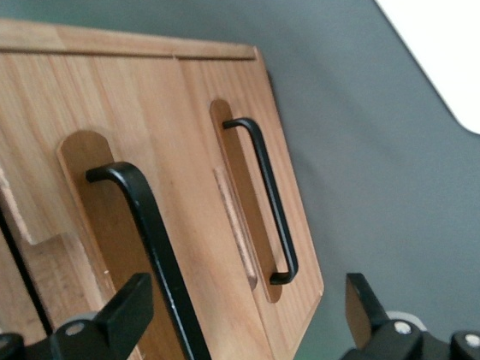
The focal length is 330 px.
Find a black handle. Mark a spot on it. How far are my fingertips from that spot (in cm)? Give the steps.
Where the fingertips would meet: pixel (245, 279), depth ≈ 15.5 cm
Black handle: pixel (126, 174), depth ≈ 16.0 cm
Ahead = object depth − fingertip depth = 16.0 − 15.5 = 0.5 cm
Right of the fingertips ≈ -5.8 cm
Down from the fingertips ≈ -4.9 cm
Total distance = √(ahead² + right² + down²) = √(0.5² + (-5.8)² + (-4.9)²) = 7.6 cm
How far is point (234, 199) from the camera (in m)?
0.296
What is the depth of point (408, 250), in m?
0.400
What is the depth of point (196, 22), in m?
0.439
